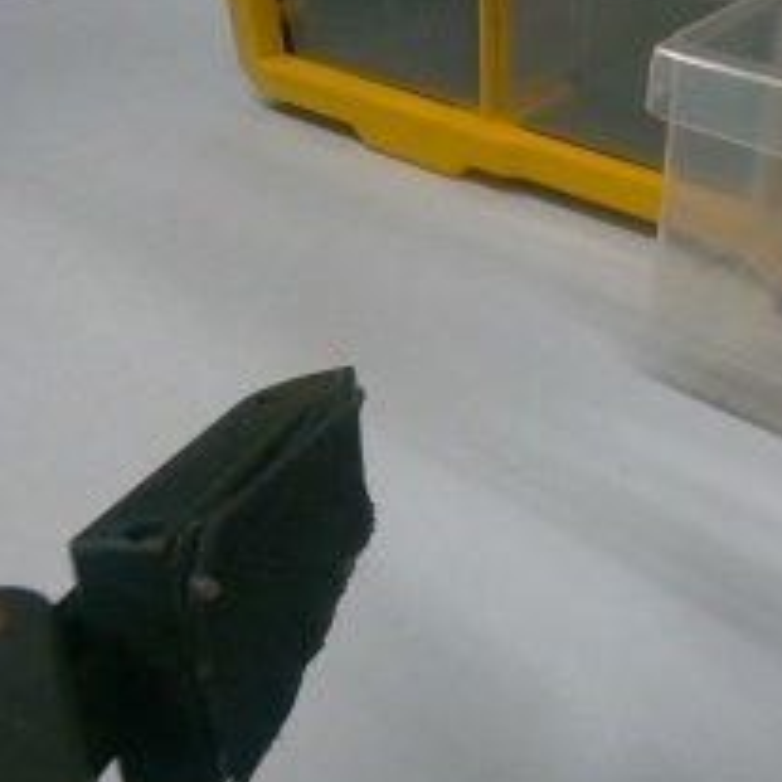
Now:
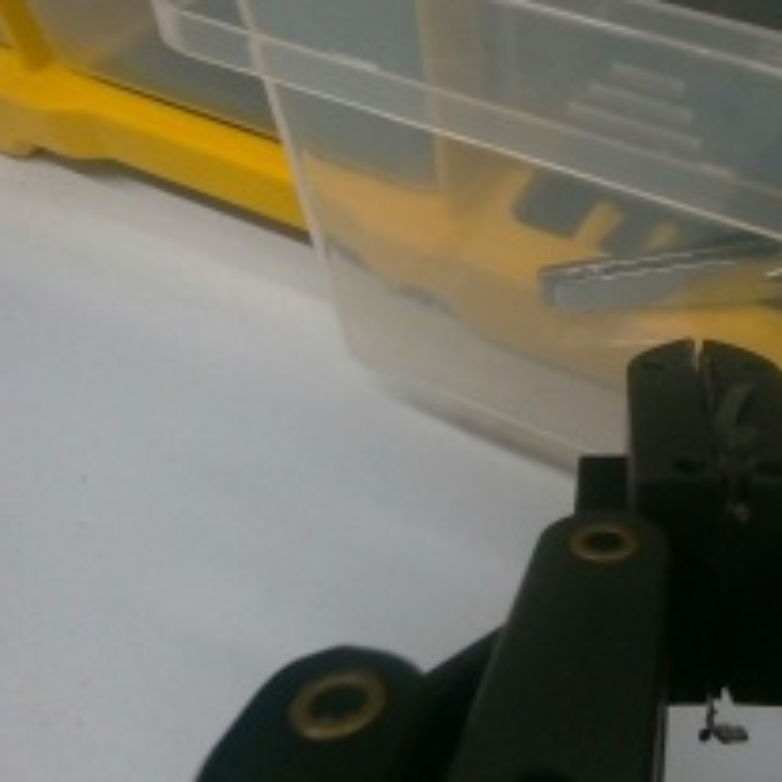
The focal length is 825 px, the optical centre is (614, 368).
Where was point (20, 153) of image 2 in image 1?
[455, 173]
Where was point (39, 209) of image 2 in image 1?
[472, 203]
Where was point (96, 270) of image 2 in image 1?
[516, 236]
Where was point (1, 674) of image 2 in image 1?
[524, 406]
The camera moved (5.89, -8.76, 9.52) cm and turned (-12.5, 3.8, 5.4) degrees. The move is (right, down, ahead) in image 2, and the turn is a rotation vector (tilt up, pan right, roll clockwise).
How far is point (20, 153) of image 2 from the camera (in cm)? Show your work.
In image 1: (455, 173)
Lens distortion: small
Corrected for the turn = (455, 173) rotated by (12.5, -3.8, -5.4) degrees = (354, -15)
Disparity in x = 354 - 20 = 334 px
Pixels from centre = 354 - 614 = -260 px
Depth = (focal length * move right - pixels from centre * move ahead) / disparity = (825 * 5.89 - (-260) * 9.52) / 334 = (4859.25 - (-2475.2)) / 334 = 7334.45 / 334 = 22.0 cm
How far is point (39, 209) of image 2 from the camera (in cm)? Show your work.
In image 1: (472, 203)
Lens distortion: small
Corrected for the turn = (472, 203) rotated by (12.5, -3.8, -5.4) degrees = (377, 19)
Disparity in x = 377 - 39 = 338 px
Pixels from centre = 377 - 614 = -237 px
Depth = (focal length * move right - pixels from centre * move ahead) / disparity = (825 * 5.89 - (-237) * 9.52) / 338 = (4859.25 - (-2256.24)) / 338 = 7115.49 / 338 = 21.1 cm
